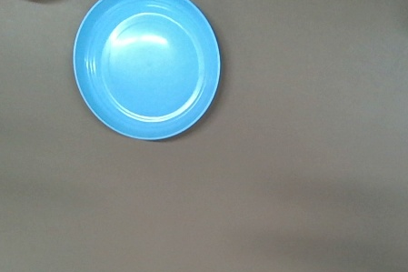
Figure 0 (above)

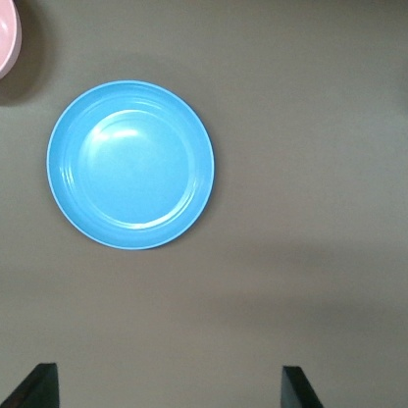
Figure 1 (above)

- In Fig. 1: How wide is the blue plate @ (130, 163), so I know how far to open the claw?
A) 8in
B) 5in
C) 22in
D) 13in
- A)
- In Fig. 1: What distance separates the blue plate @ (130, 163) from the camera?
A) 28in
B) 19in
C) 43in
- B)
